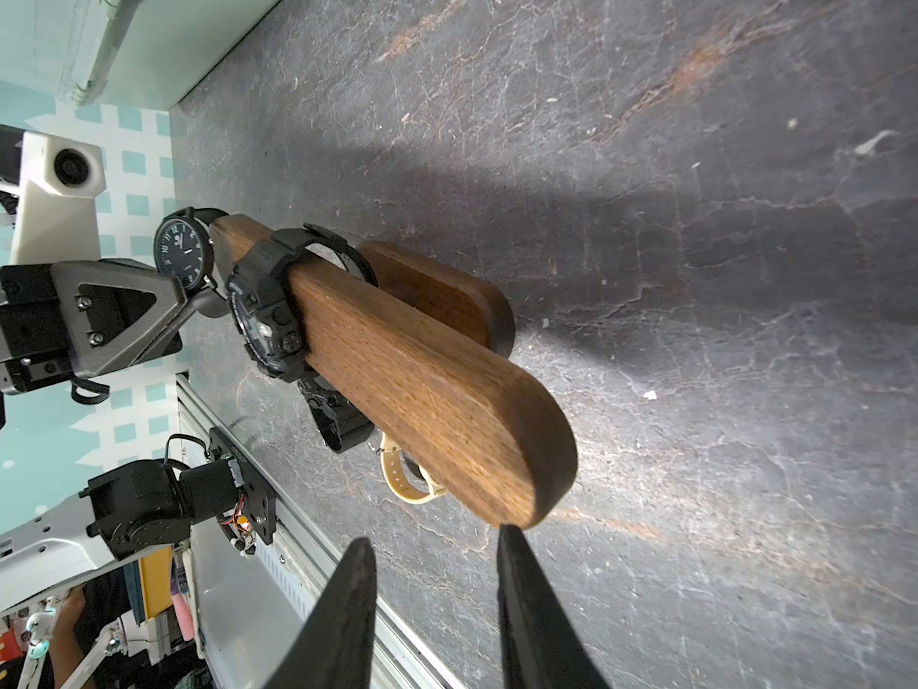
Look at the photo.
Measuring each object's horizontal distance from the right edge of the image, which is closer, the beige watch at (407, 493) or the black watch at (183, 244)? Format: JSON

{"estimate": "the beige watch"}

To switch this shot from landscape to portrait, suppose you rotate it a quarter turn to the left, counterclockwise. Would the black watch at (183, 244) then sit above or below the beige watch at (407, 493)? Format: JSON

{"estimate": "below"}

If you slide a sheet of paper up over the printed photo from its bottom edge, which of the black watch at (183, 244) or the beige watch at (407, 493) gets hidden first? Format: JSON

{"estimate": "the beige watch"}

